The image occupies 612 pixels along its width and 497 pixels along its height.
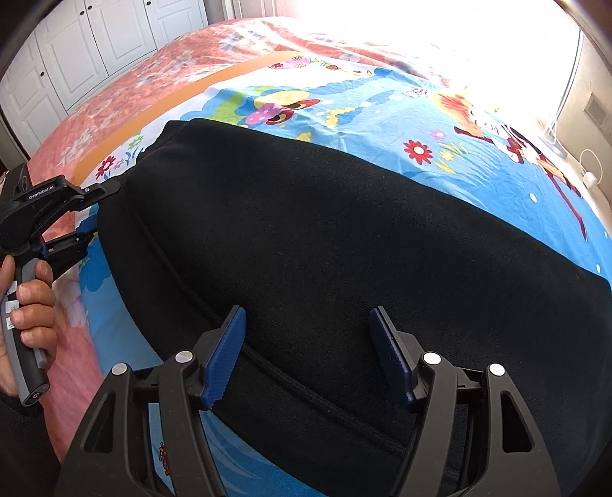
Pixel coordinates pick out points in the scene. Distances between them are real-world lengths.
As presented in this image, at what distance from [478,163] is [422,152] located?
0.239 ft

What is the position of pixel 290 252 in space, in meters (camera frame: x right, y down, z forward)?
(-0.010, -0.001, 0.135)

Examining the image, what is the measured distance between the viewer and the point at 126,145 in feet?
0.85

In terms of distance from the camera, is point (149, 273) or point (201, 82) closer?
point (149, 273)

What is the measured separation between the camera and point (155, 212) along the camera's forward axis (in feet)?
0.50

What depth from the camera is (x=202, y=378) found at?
0.07m

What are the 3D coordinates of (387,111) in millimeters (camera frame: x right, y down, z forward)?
(103, -182, 250)

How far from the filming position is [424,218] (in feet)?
0.46

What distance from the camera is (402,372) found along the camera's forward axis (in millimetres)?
70

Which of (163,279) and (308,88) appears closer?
(163,279)

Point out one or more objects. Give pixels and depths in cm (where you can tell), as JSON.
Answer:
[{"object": "colourful flowered sheet", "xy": [383, 107], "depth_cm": 25.8}, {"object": "pink floral bedspread", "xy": [115, 88]}]

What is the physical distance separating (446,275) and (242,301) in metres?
0.12

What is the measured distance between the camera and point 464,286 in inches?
4.66

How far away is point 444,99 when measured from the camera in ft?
0.89

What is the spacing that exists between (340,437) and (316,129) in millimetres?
268

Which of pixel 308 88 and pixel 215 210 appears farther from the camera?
pixel 308 88

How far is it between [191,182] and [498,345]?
0.24 m

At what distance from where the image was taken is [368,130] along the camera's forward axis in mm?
222
